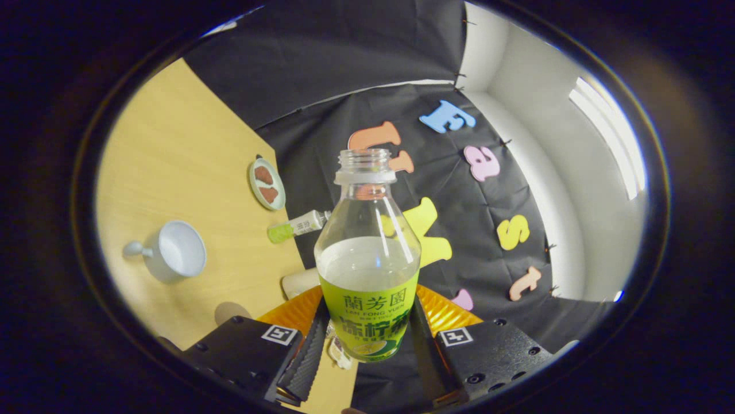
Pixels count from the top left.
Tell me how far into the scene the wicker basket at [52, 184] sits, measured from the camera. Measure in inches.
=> No wicker basket in this image.
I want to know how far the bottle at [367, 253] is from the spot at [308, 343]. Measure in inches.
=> 2.5
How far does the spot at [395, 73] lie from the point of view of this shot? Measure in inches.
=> 29.9
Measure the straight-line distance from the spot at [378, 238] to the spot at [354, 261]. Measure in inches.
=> 0.7
